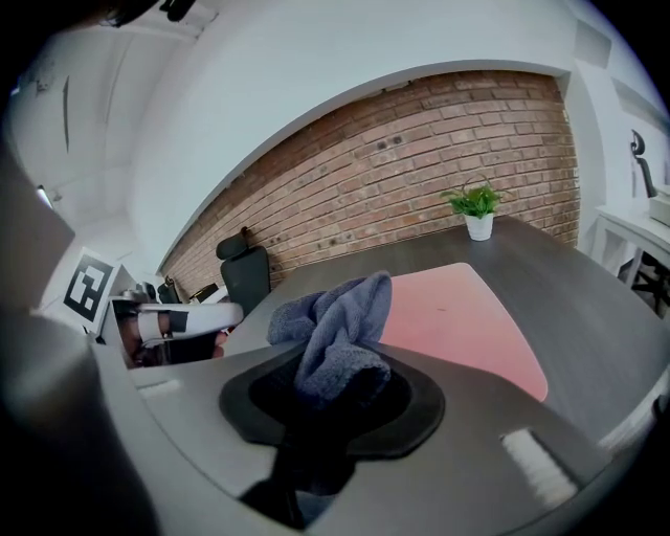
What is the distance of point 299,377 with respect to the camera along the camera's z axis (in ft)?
0.25

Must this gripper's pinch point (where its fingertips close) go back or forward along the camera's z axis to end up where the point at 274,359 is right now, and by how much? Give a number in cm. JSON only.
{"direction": "back", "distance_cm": 3.6}

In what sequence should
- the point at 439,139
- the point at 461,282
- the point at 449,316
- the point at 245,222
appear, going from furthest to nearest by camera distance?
the point at 245,222 → the point at 439,139 → the point at 461,282 → the point at 449,316

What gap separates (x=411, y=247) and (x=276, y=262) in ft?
2.73

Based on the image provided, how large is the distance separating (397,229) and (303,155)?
0.59 m

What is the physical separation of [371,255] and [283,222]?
544 millimetres

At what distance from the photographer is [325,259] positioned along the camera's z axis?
2.980 ft

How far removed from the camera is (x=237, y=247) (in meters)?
0.93

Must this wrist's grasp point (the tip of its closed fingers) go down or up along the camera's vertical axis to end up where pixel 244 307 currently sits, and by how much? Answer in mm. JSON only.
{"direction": "down", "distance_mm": 272}

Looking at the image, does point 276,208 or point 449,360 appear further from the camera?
point 276,208

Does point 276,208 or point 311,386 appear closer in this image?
point 311,386

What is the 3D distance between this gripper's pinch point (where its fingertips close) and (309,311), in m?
0.02

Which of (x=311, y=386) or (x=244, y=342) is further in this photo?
(x=244, y=342)

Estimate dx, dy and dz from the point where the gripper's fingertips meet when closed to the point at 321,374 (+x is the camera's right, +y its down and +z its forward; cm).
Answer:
(0.0, 0.6, -3.5)

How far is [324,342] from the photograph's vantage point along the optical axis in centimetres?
9.0

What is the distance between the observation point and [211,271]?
54.95 inches

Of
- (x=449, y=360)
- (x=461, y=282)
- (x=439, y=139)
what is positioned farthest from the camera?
(x=439, y=139)

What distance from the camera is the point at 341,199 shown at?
73.7 centimetres

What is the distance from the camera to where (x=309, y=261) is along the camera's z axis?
0.95 meters

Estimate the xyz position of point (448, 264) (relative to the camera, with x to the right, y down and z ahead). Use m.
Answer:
(0.339, 0.013, 0.419)

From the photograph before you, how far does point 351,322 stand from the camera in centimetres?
10.7

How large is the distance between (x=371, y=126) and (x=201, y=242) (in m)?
1.67

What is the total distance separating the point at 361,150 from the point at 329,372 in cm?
77.6

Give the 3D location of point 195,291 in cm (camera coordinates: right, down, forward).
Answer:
(-203.7, 45.5, 181.6)

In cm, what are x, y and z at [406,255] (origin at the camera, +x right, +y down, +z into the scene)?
(27.0, -1.6, 57.5)

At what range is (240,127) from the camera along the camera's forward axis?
57.0cm

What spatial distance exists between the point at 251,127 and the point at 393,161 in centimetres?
67.5
